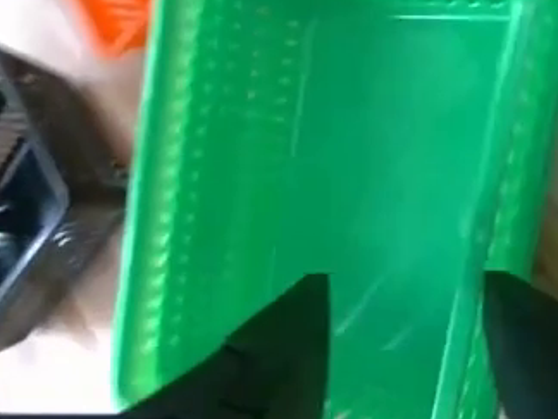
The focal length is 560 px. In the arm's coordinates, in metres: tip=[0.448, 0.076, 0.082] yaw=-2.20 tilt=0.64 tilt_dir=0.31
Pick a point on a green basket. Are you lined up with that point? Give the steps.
Green basket: at (322, 112)
Where the gripper would land if lowered vertically: (536, 261)
Offset right in the image ≈ -0.068 m
Offset up in the image ≈ 0.052 m
Image right, in the arm's axes = (cos(yaw), sin(yaw)) = (cos(-2.20), sin(-2.20)) = (-0.589, -0.808)
Image up, in the arm's axes = (-sin(yaw), cos(yaw)) = (0.808, -0.589)
Move = offset right · image right + offset up · image up = -0.068 · (-0.589, -0.808) + 0.052 · (0.808, -0.589) = (0.082, 0.024) m
Goal = tip + move = (0.448, 0.076) + (0.082, 0.024) = (0.530, 0.100) m
Distance to move = √(0.082² + 0.024²) = 0.085 m
Lined up (within 0.02 m)? 0.085 ≥ 0.02, so no
